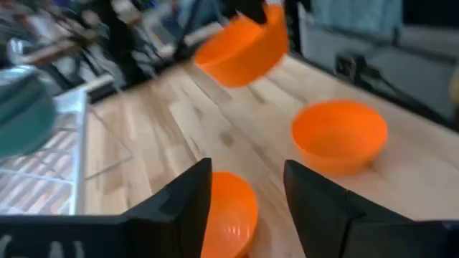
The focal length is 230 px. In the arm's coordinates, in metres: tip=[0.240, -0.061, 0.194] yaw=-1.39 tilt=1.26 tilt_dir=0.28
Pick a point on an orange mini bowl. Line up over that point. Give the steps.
Orange mini bowl: pixel (338, 126)
Where the gripper would land: below the picture
Error right in the picture ~ 0.112 m
Error up in the picture ~ 0.219 m
Picture right, in the arm's axes = (cos(yaw), sin(yaw)) = (cos(-1.39), sin(-1.39)) = (0.180, -0.984)
Picture up, in the arm's axes = (-sin(yaw), cos(yaw)) = (0.984, 0.180)
Move = error right * picture right + error up * picture up = 0.112 * (0.180, -0.984) + 0.219 * (0.984, 0.180) = (0.236, -0.071) m
New position = tip + move = (0.240, -0.061) + (0.236, -0.071) = (0.476, -0.132) m
Length of the move = sqrt(0.236**2 + (-0.071)**2) = 0.246 m
Lined up to begin with (within 0.02 m)? 0.246 >= 0.02, so no
